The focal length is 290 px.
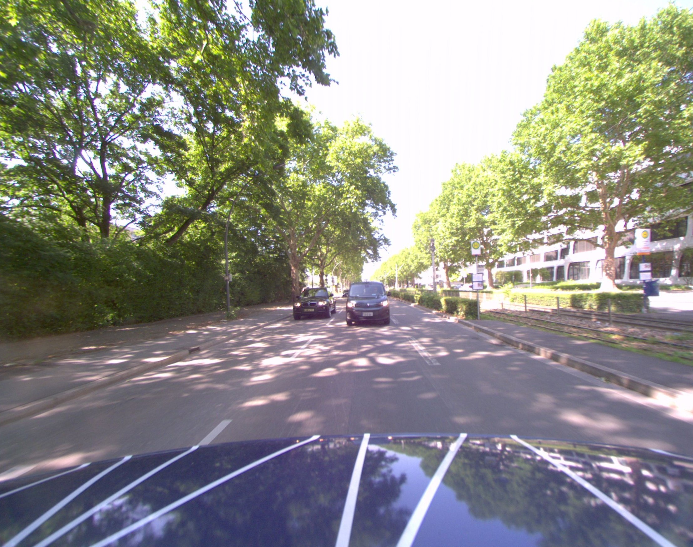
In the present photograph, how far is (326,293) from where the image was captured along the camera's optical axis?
16.8m

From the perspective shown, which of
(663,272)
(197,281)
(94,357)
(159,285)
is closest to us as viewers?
(94,357)

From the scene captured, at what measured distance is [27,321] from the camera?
32.4 ft

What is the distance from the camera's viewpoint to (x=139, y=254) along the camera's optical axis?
46.0 ft

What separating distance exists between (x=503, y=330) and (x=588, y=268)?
4692cm

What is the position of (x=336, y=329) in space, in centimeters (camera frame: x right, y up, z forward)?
(-35, -229, 1153)

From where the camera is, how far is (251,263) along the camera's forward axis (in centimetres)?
2964

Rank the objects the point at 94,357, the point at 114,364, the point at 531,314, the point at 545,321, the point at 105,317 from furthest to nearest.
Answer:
the point at 531,314 → the point at 105,317 → the point at 545,321 → the point at 94,357 → the point at 114,364

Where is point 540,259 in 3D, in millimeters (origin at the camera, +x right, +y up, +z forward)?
(45548, 3347, 63673)

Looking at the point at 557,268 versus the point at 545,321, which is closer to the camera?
the point at 545,321

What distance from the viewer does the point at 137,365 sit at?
6.84 meters

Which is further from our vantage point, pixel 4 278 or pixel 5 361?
pixel 4 278

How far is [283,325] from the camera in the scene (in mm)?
14289

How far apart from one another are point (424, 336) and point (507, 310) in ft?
31.2

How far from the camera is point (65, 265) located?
10.6 meters

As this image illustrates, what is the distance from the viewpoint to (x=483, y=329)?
9428 millimetres

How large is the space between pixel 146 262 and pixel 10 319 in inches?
206

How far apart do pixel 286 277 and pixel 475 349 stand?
32.8 m

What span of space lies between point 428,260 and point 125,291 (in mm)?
66989

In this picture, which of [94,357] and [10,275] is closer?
[94,357]

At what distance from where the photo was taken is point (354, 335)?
9.93 m

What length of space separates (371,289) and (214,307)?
44.6 ft

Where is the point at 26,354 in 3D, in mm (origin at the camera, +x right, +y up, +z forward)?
(-8825, -2281, 8515)
